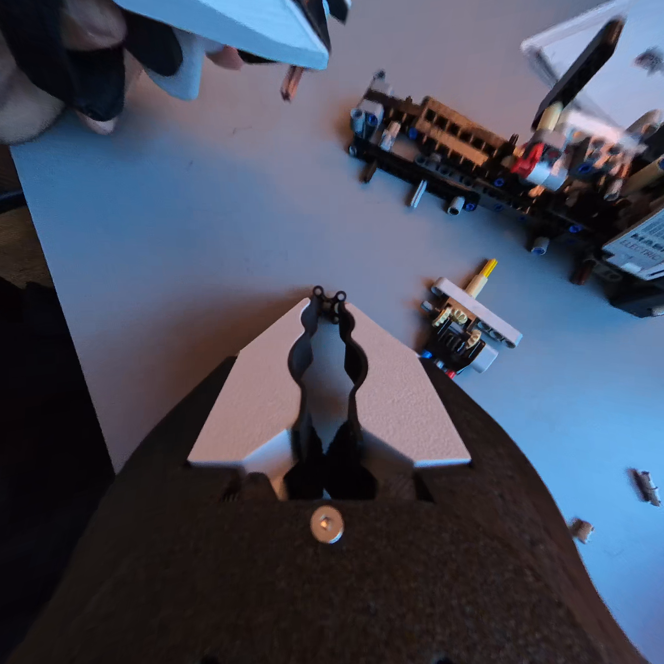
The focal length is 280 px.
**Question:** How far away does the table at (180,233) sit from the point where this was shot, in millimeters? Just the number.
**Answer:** 160

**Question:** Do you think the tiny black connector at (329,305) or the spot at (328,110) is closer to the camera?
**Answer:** tiny black connector at (329,305)

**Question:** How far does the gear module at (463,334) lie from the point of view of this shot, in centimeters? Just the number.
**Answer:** 14.9

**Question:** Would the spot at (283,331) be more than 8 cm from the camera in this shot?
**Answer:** yes

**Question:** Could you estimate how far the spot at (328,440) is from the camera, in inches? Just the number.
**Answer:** 5.7

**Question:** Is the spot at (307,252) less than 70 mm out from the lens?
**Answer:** no

